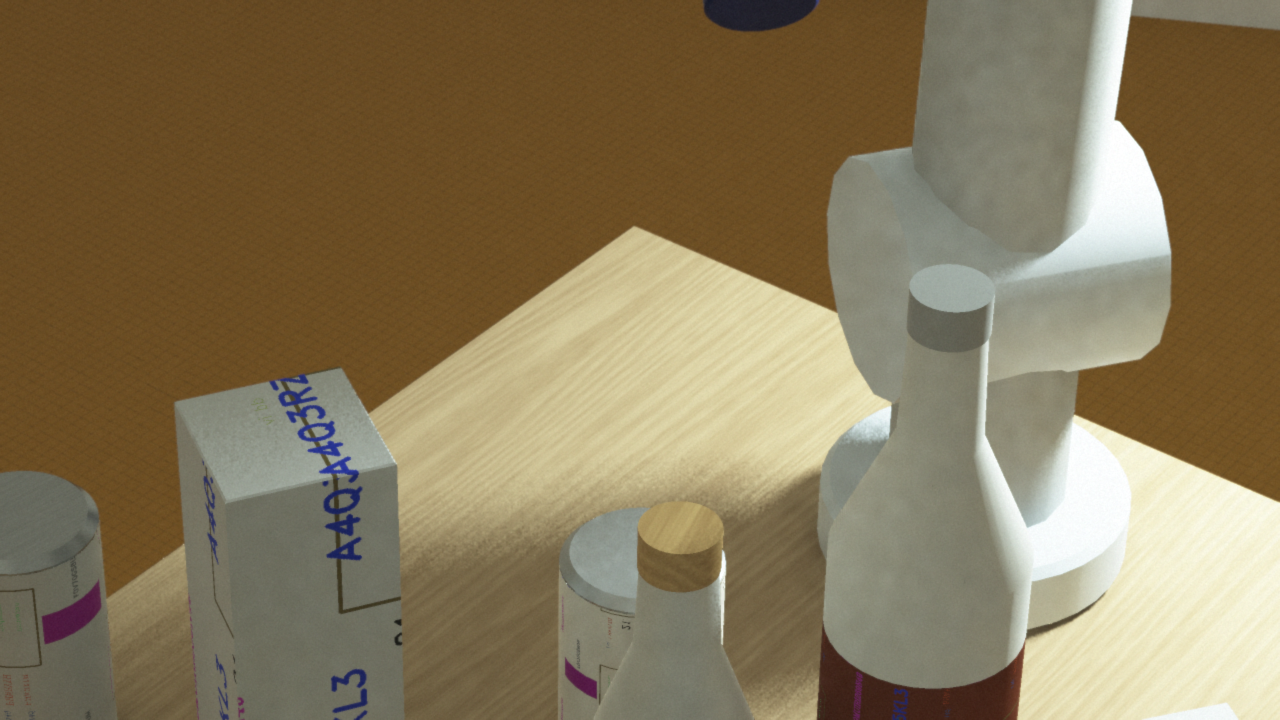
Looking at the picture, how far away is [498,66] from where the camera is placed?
3.359 metres

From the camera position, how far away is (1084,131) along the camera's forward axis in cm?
142.4

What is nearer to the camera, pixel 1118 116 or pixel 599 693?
pixel 599 693

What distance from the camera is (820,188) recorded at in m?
3.191

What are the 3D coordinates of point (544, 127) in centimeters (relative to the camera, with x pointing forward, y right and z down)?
(327.0, -8.9, -21.7)

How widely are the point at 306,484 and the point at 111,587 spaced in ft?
4.741

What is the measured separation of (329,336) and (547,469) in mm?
1374

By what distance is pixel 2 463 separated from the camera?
2832 millimetres

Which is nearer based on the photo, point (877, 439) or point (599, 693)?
point (599, 693)

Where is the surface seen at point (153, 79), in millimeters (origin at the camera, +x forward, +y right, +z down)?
(3328, -462, -266)

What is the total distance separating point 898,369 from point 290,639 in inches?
11.74

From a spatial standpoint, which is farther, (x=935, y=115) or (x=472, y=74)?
(x=472, y=74)

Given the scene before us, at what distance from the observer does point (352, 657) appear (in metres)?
1.350

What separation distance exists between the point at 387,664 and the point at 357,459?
9.7cm

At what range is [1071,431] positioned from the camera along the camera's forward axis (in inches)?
60.63

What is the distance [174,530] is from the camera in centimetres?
276.5

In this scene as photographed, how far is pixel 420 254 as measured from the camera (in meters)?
3.092
